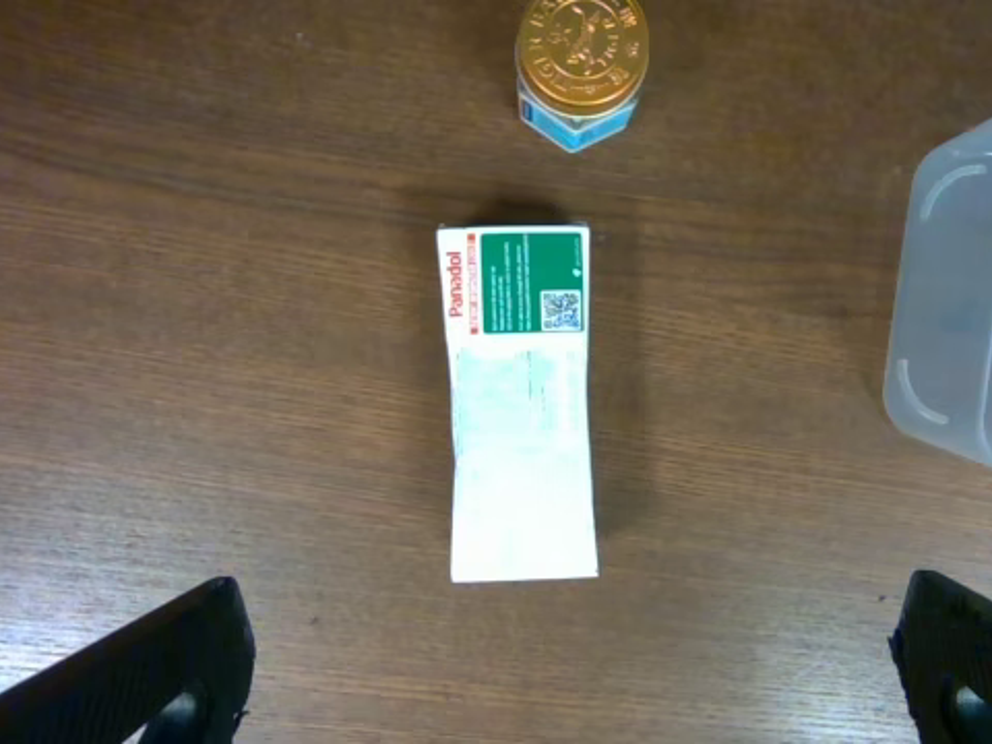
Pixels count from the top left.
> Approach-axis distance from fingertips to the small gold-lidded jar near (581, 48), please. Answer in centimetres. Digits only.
15.0
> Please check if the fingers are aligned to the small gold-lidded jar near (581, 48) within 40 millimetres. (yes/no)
no
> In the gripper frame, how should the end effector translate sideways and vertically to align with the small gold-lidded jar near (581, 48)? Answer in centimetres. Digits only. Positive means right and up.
0.1, 7.2
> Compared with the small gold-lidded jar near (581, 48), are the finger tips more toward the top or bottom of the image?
bottom
